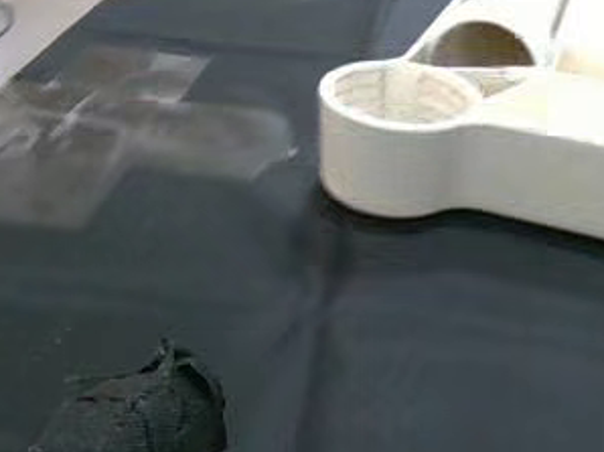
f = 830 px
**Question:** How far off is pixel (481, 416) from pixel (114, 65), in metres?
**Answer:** 0.244 metres

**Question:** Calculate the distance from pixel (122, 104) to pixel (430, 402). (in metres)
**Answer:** 0.195 metres

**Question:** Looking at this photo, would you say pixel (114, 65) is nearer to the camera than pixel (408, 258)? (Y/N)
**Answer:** N

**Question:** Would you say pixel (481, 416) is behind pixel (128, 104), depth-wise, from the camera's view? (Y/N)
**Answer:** N

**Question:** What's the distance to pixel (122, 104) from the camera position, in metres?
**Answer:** 0.343 metres

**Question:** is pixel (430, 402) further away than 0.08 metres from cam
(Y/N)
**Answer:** Y

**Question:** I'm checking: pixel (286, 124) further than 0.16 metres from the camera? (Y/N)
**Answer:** Y

